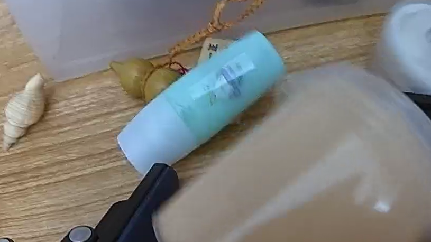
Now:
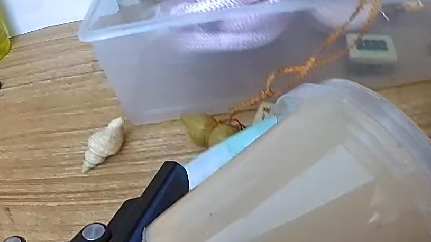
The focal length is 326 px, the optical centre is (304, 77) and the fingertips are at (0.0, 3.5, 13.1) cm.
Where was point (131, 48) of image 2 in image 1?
out of view
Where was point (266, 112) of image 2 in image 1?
[212, 51]
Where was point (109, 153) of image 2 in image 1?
[30, 122]
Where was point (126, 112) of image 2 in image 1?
[47, 68]
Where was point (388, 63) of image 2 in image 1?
out of view
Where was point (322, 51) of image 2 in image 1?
out of view
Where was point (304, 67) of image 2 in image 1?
out of view
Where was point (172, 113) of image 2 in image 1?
[100, 62]
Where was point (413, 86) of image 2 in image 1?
[381, 17]
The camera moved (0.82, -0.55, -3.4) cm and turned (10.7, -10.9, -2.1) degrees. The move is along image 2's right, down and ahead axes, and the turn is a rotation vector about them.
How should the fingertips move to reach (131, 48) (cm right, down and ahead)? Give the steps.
Match in image 1: out of view, so can't triangulate
Depth ≈ 14.1 cm
Right of the camera ≈ -8.4 cm
Down from the camera ≈ -1.4 cm
From the fingertips = (right, down, depth) - fingertips = (-8.4, -1.4, 14.1) - (0.0, 3.5, 13.1) = (-8.4, -4.9, 1.0) cm
Would closing now pinch that exact spot? no
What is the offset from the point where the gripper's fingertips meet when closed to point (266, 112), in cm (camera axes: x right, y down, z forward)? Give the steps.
Match in image 1: (212, 51)
Lens distortion: too large to triangulate
Depth ≈ 18.6 cm
Right of the camera = (x - centre x) * depth / focal length = (266 - 304) * 18.6 / 326 = -2.2 cm
Down from the camera = (y - centre y) * depth / focal length = (112 - 77) * 18.6 / 326 = 2.0 cm
From the fingertips = (right, down, depth) - fingertips = (-2.2, 2.0, 18.6) - (0.0, 3.5, 13.1) = (-2.2, -1.5, 5.5) cm
Would closing now pinch that exact spot? no
